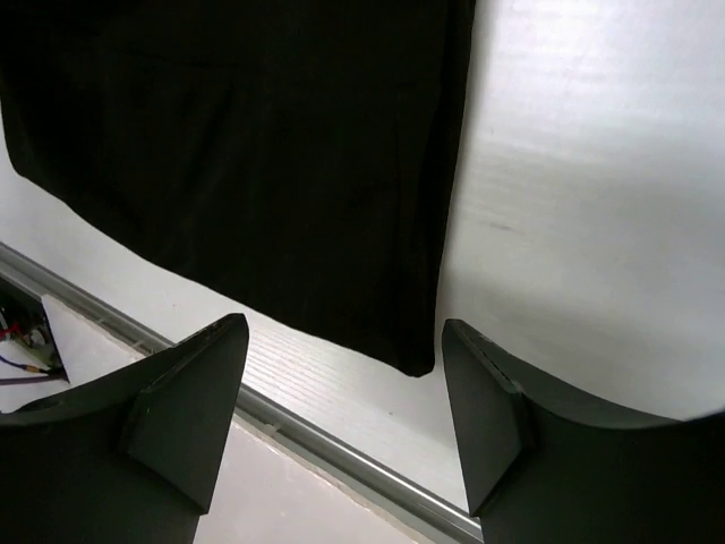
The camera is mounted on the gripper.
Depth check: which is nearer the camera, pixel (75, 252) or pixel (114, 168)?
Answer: pixel (114, 168)
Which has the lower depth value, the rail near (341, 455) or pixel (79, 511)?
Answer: pixel (79, 511)
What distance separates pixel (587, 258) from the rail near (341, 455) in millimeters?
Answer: roughly 193 millimeters
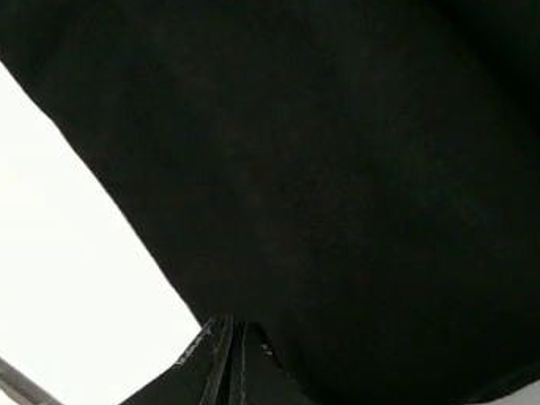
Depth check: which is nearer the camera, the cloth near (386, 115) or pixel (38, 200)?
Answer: the cloth near (386, 115)
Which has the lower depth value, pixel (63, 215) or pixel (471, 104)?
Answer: pixel (471, 104)
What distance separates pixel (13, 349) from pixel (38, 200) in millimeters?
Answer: roughly 134 millimeters
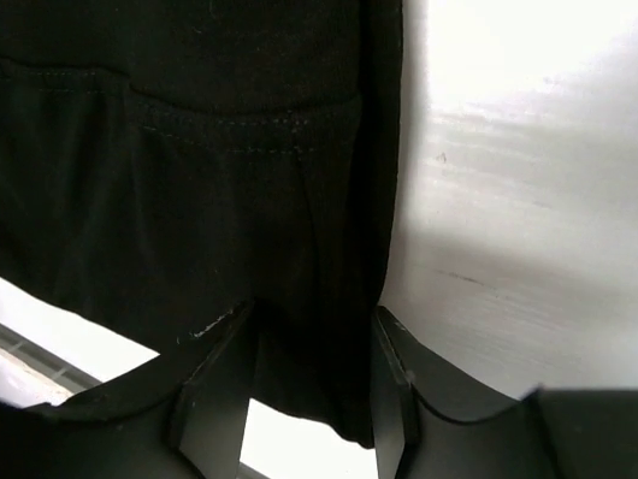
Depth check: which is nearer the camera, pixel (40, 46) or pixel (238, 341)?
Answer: pixel (238, 341)
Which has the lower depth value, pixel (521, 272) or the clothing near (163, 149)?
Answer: pixel (521, 272)
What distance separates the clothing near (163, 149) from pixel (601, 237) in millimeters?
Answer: roughly 120 millimeters
